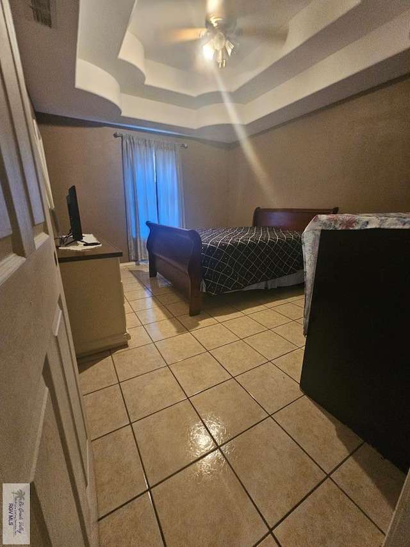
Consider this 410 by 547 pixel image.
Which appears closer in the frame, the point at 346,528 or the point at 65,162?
the point at 346,528

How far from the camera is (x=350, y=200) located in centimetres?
304

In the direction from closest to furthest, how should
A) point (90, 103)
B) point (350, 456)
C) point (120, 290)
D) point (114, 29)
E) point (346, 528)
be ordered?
point (346, 528) < point (350, 456) < point (120, 290) < point (114, 29) < point (90, 103)

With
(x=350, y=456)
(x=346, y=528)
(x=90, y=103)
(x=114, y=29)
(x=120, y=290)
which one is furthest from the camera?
(x=90, y=103)

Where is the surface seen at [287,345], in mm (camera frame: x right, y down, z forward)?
(673, 587, 1791)

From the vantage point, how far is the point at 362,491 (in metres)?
0.89

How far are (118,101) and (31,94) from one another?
1.00 m

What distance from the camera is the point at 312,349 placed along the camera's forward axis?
48.8 inches

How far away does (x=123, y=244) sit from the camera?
421cm

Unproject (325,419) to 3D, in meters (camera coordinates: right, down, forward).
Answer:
(0.64, 0.78, 1.18)

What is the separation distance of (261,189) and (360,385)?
4.04 meters

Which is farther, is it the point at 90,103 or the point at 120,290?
the point at 90,103

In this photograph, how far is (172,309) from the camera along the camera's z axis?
245 centimetres

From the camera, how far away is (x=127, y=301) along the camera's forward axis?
106 inches

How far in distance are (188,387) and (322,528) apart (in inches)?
32.3

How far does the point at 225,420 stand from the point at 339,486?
1.72 feet

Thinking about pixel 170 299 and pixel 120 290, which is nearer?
pixel 120 290

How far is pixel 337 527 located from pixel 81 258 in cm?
184

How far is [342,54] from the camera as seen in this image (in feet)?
8.15

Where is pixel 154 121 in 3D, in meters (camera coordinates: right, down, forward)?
(-0.86, -2.55, 3.71)

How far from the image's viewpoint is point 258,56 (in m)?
2.89

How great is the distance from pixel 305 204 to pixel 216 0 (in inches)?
102

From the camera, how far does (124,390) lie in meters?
1.37
